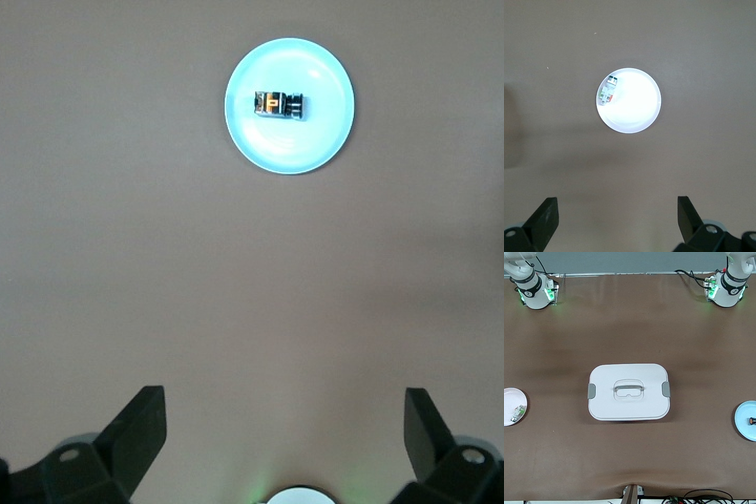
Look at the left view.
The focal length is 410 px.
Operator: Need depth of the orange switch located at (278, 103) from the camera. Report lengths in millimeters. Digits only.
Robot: 560
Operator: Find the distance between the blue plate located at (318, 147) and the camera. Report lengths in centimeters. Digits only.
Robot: 59.3
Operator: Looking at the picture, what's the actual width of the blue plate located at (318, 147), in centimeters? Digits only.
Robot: 18.6
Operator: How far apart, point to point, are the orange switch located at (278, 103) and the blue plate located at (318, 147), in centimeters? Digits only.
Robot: 8.3
